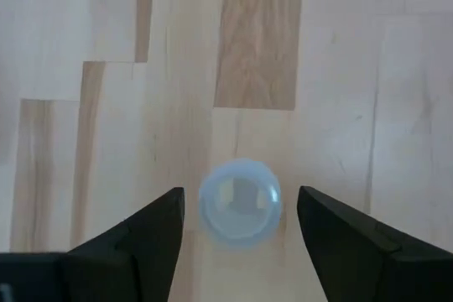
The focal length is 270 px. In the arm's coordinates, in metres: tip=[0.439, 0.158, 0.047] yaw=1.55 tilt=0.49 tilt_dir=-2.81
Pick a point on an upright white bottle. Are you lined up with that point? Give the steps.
Upright white bottle: at (238, 202)
Going straight down, the gripper lands at: (244, 199)
Error right in the image ≈ -0.001 m
Error up in the image ≈ -0.001 m
Image right, in the arm's axes = (cos(yaw), sin(yaw)) = (cos(1.55), sin(1.55)) = (0.021, 1.000)
Image up, in the arm's axes = (-sin(yaw), cos(yaw)) = (-1.000, 0.021)
Move = error right · image right + error up · image up = -0.001 · (0.021, 1.000) + (-0.001) · (-1.000, 0.021) = (0.001, -0.001) m
Goal = tip + move = (0.439, 0.158) + (0.001, -0.001) = (0.440, 0.157) m
Length of the move = √(0.001² + (-0.001)²) = 0.001 m
Lined up (within 0.02 m)? 0.001 < 0.02, so yes
